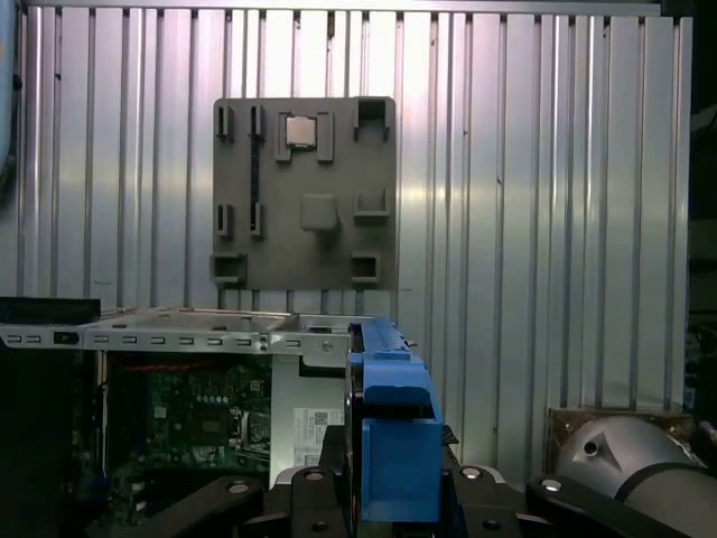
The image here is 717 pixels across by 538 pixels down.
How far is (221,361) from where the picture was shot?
49.5 centimetres

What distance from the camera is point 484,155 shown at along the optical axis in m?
0.51

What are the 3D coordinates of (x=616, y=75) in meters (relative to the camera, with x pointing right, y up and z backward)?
(0.304, 0.231, -0.512)

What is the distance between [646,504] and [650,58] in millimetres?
479

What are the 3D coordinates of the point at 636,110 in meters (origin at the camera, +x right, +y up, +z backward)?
(0.328, 0.191, -0.512)

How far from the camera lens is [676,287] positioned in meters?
0.51

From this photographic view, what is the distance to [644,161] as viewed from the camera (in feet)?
1.68

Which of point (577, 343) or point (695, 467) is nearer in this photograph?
point (695, 467)

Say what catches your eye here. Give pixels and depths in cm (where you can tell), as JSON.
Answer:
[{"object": "blue carrier", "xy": [392, 426], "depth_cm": 11.5}, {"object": "grey fixture plate", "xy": [305, 191]}]

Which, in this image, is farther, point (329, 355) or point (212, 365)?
point (212, 365)

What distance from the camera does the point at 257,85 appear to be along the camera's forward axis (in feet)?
1.69

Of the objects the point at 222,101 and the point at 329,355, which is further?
the point at 222,101

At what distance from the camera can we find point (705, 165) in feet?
4.18

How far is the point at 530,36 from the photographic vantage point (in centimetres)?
51.2

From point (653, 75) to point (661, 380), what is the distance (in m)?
0.35

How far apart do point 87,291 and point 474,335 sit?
17.85 inches

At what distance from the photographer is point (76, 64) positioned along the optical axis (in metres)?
0.52

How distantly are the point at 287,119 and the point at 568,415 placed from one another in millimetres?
460
